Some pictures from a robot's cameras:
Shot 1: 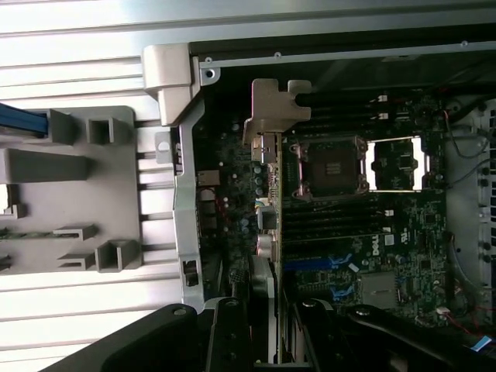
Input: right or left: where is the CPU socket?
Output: right
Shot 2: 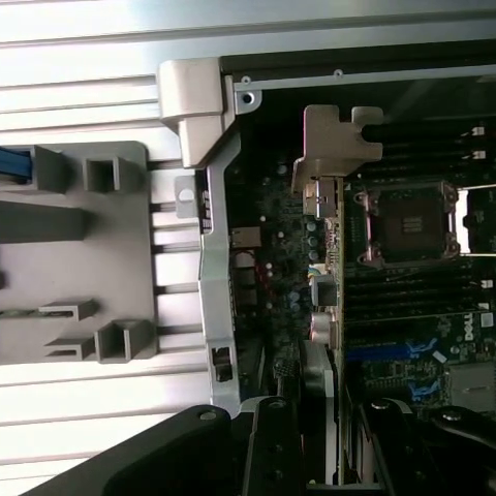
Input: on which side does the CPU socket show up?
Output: right
